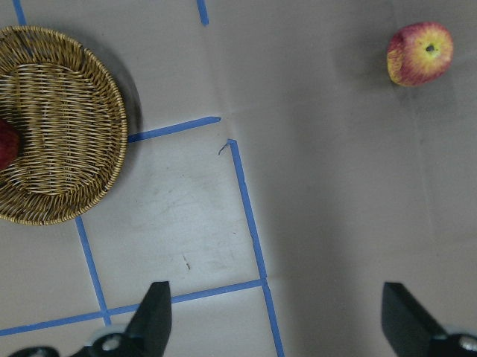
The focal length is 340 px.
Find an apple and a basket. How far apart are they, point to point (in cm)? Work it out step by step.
Apple: pixel (421, 47), depth ≈ 38.7 cm
Basket: pixel (62, 100), depth ≈ 46.4 cm
Offset in the image plane ≈ 44.6 cm
Depth offset = 46.4 - 38.7 = 7.7 cm
Distance = √(offset in the image plane² + depth offset²) = √(44.6² + 7.7²) = 45.3 cm
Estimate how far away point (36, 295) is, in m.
0.500
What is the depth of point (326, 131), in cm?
46.1
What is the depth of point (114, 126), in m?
0.458
